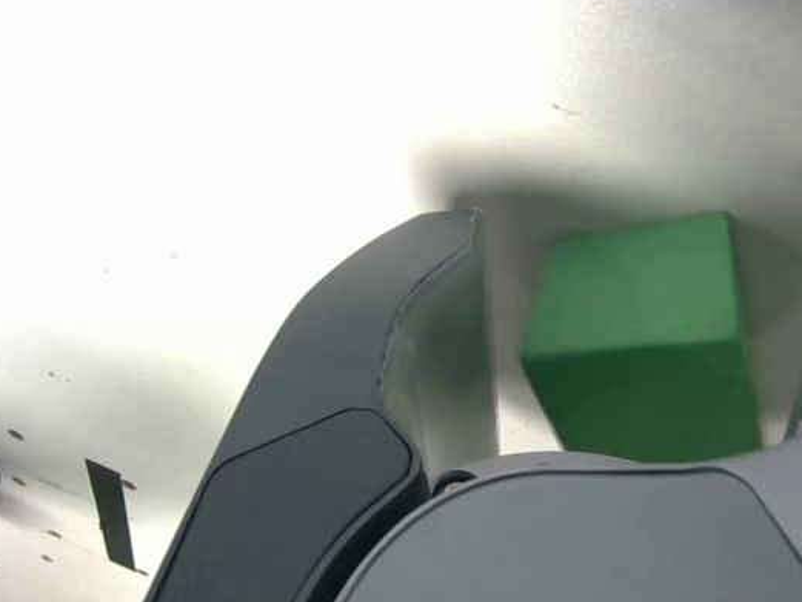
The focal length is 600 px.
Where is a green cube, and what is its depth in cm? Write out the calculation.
Pixel: (633, 347)
Edge pixels: (524, 365), (743, 331)
Size in the image = √((743 - 524)² + (365 - 331)²) = 222 px
Actual size ≈ 3.9 cm
Depth = focal length · actual size / size in the image = 600 · 3.9 / 222 = 10.5 cm
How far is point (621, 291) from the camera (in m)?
0.12
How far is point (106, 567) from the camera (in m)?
0.42
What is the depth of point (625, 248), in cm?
12.9
